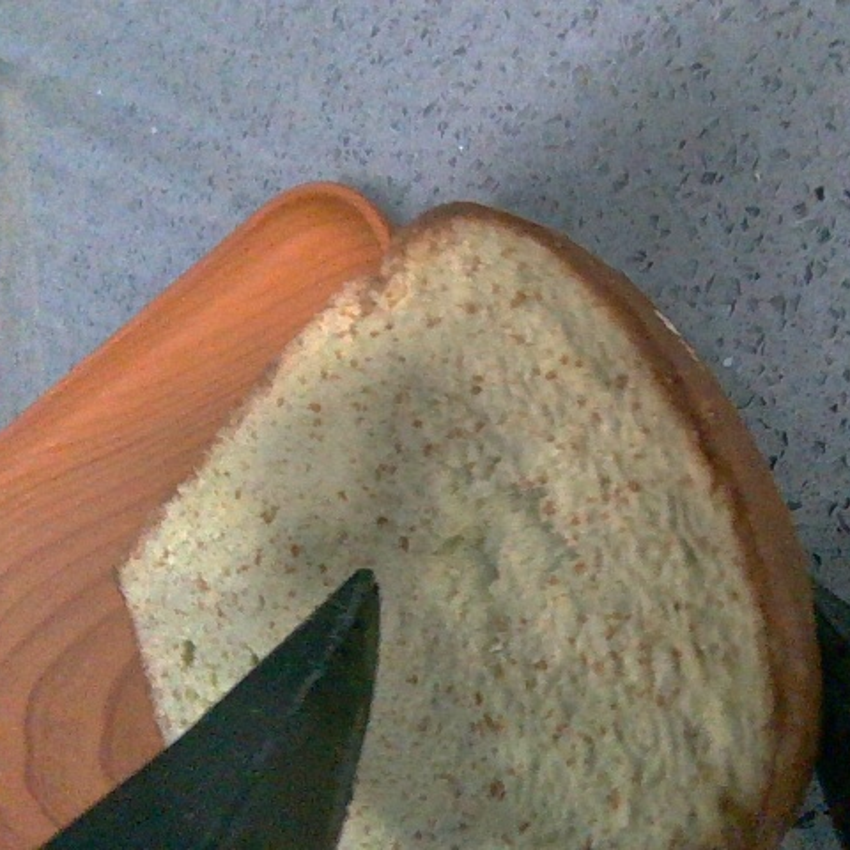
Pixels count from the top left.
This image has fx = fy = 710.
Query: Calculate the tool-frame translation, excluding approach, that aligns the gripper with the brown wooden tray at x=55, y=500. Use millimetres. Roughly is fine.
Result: Move 161 mm to the left and 64 mm down.
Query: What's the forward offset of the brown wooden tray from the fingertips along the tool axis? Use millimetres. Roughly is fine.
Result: Around 112 mm forward.
